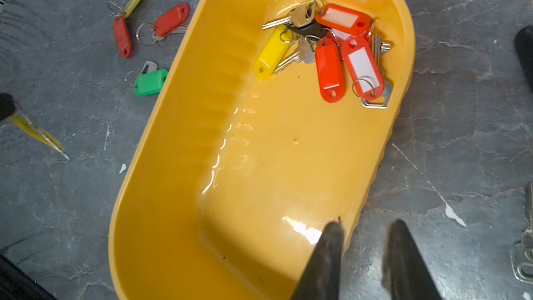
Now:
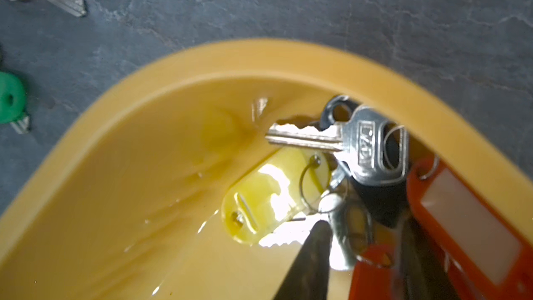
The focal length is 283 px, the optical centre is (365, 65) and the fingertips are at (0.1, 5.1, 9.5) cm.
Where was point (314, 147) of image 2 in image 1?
[281, 24]
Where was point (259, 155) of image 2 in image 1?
[263, 39]
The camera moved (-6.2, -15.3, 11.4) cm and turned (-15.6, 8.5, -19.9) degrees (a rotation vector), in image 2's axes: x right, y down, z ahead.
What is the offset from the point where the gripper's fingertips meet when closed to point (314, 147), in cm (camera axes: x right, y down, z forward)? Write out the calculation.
Same point in image 1: (281, 24)
Lens distortion: small
With the camera's turn undone = (281, 24) rotated by (15.6, -8.5, 19.9) degrees = (260, -103)
Parallax in y = -103 − 147 = -250 px
Pixels from centre = -103 − 65 = -168 px
Depth = (focal length × move down − pixels from centre × move ahead) / parallax = (283 × (-15.3) − (-168) × 11.4) / (-250) = (-4329.9 − (-1915.2)) / (-250) = -2414.7 / (-250) = 9.7 cm
Right of the camera ≈ -1.7 cm
Down from the camera ≈ 2.6 cm
From the fingertips = (right, down, depth) − fingertips = (-1.7, 2.6, 9.7) − (0.1, 5.1, 9.5) = (-1.8, -2.5, 0.2) cm
Would the fingertips close on that exact spot? no
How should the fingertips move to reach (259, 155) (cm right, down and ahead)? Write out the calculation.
Same point in image 1: (263, 39)
Lens distortion: small
With the camera's turn undone = (263, 39) rotated by (15.6, -8.5, 19.9) degrees = (234, -94)
Parallax in y = -94 − 155 = -249 px
Pixels from centre = -94 − 65 = -159 px
Depth = (focal length × move down − pixels from centre × move ahead) / parallax = (283 × (-15.3) − (-159) × 11.4) / (-249) = (-4329.9 − (-1812.6)) / (-249) = -2517.3 / (-249) = 10.1 cm
Right of the camera ≈ -3.8 cm
Down from the camera ≈ 3.0 cm
From the fingertips = (right, down, depth) − fingertips = (-3.8, 3.0, 10.1) − (0.1, 5.1, 9.5) = (-3.9, -2.1, 0.6) cm
Would the fingertips close on that exact spot? maybe
